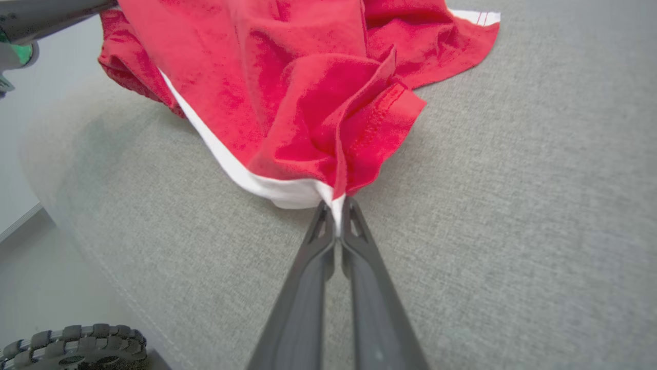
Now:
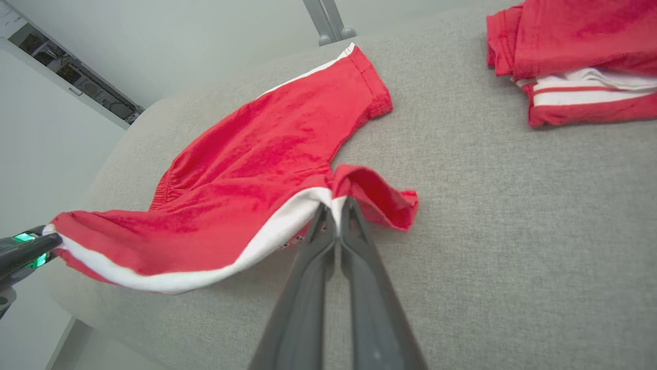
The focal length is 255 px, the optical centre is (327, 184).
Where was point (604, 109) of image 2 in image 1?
out of view
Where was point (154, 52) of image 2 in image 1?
out of view
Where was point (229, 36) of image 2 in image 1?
out of view
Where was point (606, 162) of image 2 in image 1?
out of view
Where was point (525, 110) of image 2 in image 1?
out of view
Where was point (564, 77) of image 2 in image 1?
out of view
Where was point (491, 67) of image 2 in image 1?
out of view
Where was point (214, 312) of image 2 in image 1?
[276, 261]
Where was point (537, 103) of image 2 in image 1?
out of view
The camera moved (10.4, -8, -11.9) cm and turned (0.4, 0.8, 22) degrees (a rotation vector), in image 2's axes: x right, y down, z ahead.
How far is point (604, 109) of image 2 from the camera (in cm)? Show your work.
In image 1: out of view, so can't triangulate
Estimated depth ≈ 17.8 cm
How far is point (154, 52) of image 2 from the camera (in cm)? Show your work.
In image 1: out of view, so can't triangulate
Estimated depth ≈ 88.3 cm
